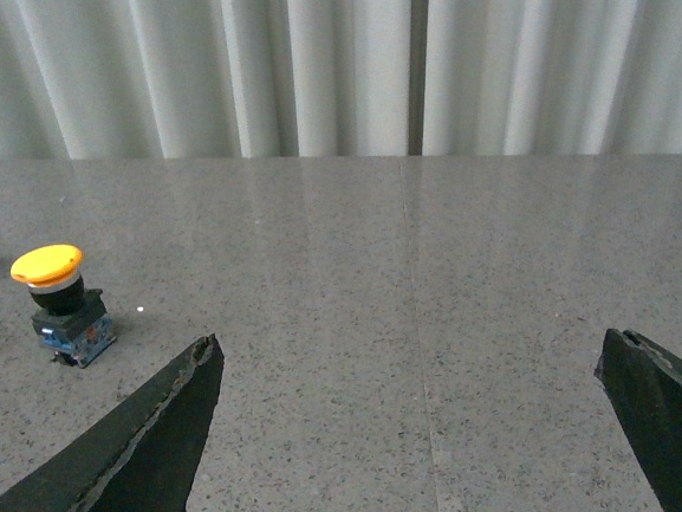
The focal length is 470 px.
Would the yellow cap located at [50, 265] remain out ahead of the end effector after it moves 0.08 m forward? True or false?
True.

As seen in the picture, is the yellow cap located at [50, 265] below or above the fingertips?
Above.

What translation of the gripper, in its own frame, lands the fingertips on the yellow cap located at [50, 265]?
Left by 0.197 m; down by 0.085 m; forward by 0.162 m.

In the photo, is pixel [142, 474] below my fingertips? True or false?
True.

